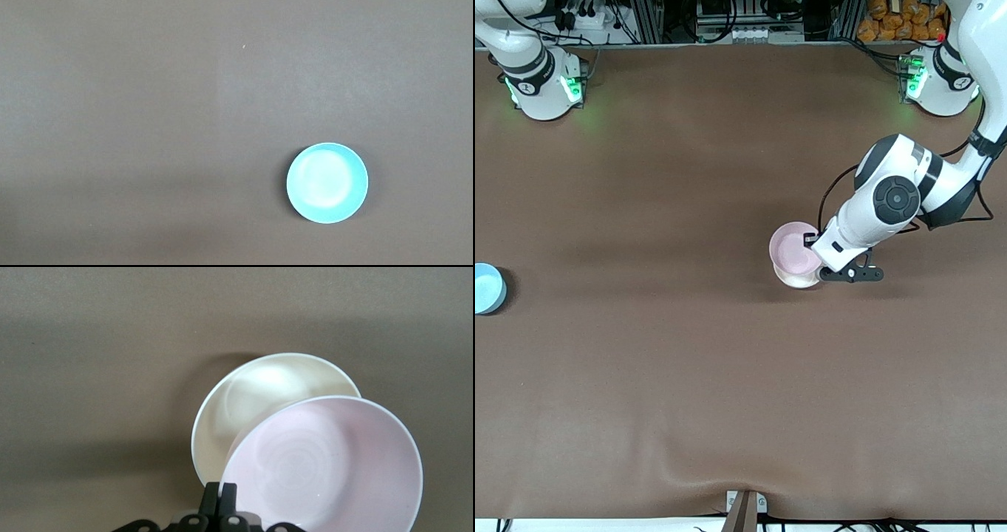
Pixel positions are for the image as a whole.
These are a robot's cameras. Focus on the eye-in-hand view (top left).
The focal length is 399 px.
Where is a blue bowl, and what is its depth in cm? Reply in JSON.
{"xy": [327, 182], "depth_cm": 62.4}
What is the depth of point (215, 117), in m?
0.619
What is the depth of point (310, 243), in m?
0.645
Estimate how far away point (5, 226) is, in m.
0.649
